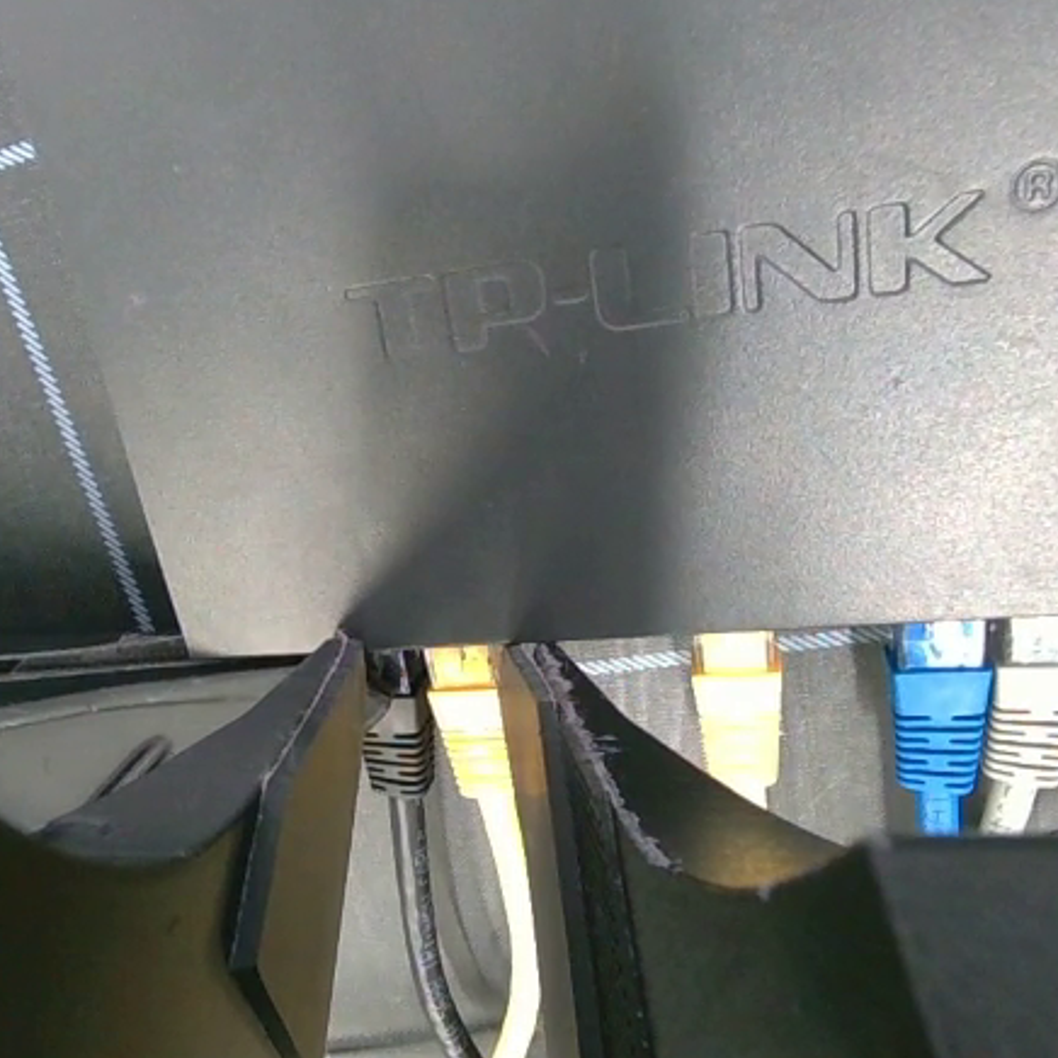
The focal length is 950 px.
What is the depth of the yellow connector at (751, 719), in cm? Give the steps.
Physical span ≈ 1.2 cm
Opposite edges: (700, 719), (780, 719)
Apparent span = 780 - 700 = 80 px
Distance = focal length * physical span / apparent span = 950 * 1.2 / 80 = 14.2 cm
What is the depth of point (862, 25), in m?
0.102
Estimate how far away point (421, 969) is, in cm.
19.9
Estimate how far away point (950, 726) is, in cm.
14.4
